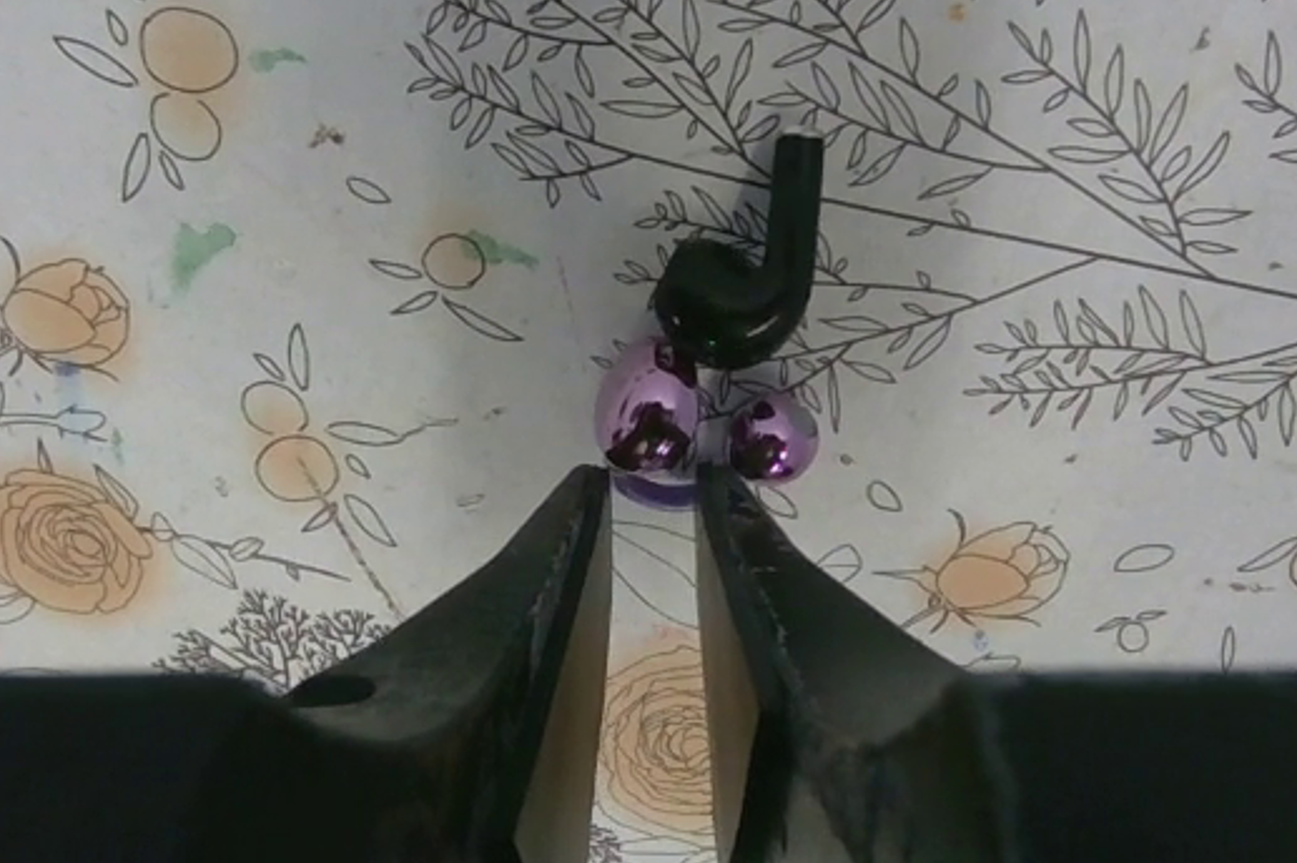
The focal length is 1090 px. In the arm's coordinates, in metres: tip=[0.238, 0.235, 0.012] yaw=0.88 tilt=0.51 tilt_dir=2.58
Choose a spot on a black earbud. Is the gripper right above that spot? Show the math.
Black earbud: at (731, 302)
Spot straight below the gripper: (653, 482)
Gap right in the picture ≈ 0.010 m
Gap up in the picture ≈ 0.027 m
Picture right, in the arm's axes = (cos(yaw), sin(yaw)) = (cos(0.88), sin(0.88)) = (0.637, 0.771)
Picture up, in the arm's axes = (-sin(yaw), cos(yaw)) = (-0.771, 0.637)
Move = gap right * picture right + gap up * picture up = 0.010 * (0.637, 0.771) + 0.027 * (-0.771, 0.637) = (-0.014, 0.025) m
Goal = tip + move = (0.238, 0.235) + (-0.014, 0.025) = (0.224, 0.260) m
Length of the move = sqrt((-0.014)^2 + 0.025^2) = 0.029 m
Lined up (within 0.02 m)? 0.029 >= 0.02, so no
